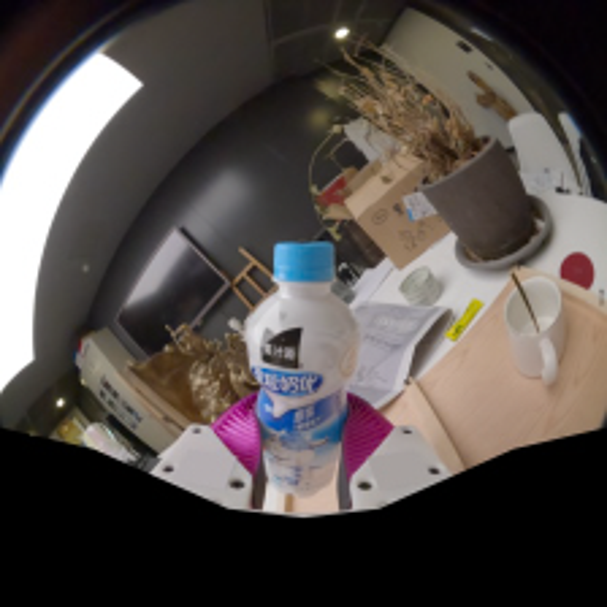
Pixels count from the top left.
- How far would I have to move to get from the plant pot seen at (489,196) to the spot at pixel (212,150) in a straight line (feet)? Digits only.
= 9.0
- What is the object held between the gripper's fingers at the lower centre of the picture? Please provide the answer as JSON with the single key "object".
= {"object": "bottle"}
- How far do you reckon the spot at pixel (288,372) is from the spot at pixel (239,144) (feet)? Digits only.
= 9.1
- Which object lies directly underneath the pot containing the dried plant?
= A round saucer
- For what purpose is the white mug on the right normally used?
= Drinking beverages
